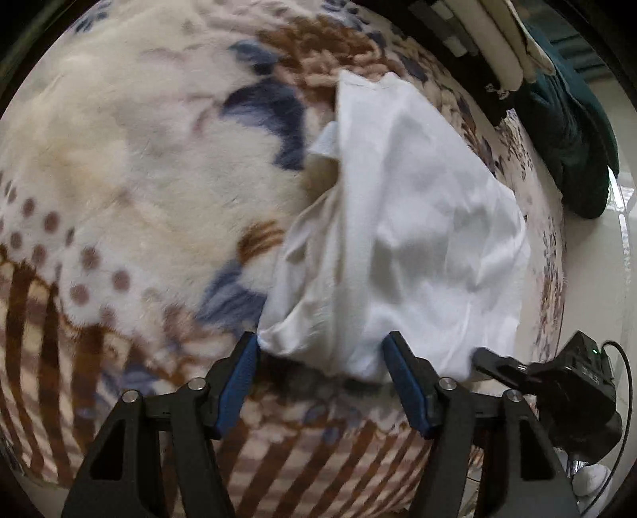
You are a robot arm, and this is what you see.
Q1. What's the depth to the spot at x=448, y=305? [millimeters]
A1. 141 mm

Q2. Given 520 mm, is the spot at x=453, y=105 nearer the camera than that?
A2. yes

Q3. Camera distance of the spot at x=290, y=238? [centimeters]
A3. 12.6 cm

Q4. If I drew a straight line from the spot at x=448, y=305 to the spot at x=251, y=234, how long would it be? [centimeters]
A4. 12.9 cm

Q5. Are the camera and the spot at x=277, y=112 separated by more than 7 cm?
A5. yes

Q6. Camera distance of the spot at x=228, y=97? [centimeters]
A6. 11.2 cm

